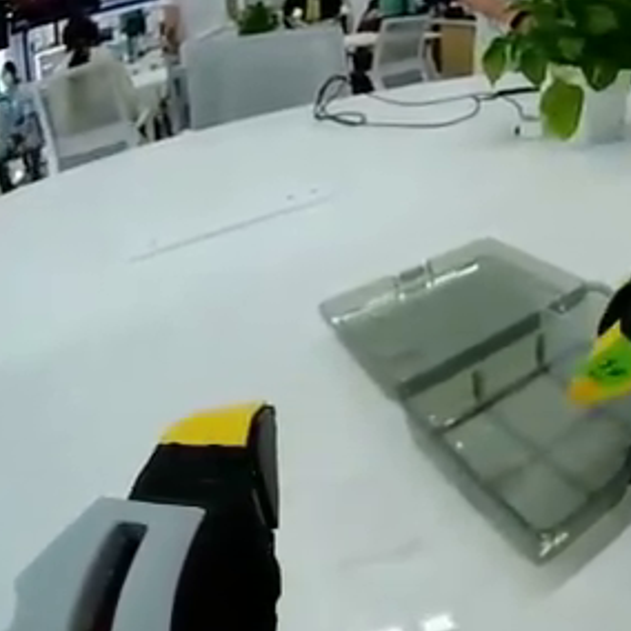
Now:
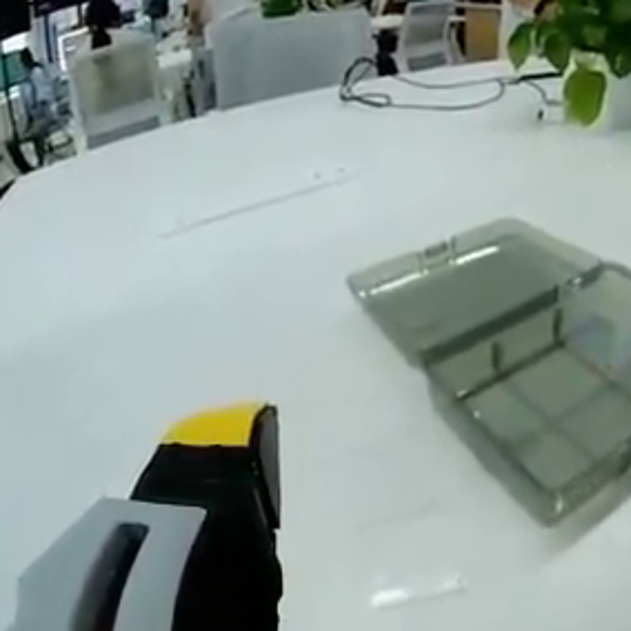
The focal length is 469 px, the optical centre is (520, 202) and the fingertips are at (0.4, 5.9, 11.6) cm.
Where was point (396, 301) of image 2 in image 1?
[371, 328]
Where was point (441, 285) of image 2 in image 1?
[417, 310]
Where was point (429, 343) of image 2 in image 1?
[408, 375]
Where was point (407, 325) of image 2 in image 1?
[383, 354]
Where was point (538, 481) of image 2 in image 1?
[524, 518]
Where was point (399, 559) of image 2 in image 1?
[382, 601]
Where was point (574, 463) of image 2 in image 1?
[562, 497]
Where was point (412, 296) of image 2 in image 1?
[387, 323]
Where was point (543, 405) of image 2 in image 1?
[528, 435]
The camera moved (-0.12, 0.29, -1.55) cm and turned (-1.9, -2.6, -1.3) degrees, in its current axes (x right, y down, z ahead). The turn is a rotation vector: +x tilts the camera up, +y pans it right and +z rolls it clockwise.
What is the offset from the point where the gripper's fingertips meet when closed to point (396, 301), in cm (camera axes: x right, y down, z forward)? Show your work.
Match in image 1: (371, 328)
Lens distortion: small
Without the rotation = (371, 328) rotated by (1.9, 2.6, 1.3) degrees = (393, 307)
Disparity in y = 307 − 301 = 6 px, too small to triangulate
Depth by eye ≈ 32.2 cm
Right of the camera ≈ -8.8 cm
Down from the camera ≈ 7.0 cm
From the fingertips = (right, down, depth) − fingertips = (-8.8, 7.0, 32.2) − (0.4, 5.9, 11.6) = (-9.2, 1.1, 20.6) cm
Between the fingers? no
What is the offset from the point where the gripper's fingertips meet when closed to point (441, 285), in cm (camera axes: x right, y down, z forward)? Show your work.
Match in image 1: (417, 310)
Lens distortion: small
Without the rotation = (417, 310) rotated by (1.9, 2.6, 1.3) degrees = (438, 291)
Disparity in y = 291 − 285 = 6 px, too small to triangulate
Depth by eye ≈ 34.2 cm
Right of the camera ≈ -5.9 cm
Down from the camera ≈ 6.2 cm
From the fingertips = (right, down, depth) − fingertips = (-5.9, 6.2, 34.2) − (0.4, 5.9, 11.6) = (-6.3, 0.3, 22.6) cm
Between the fingers? no
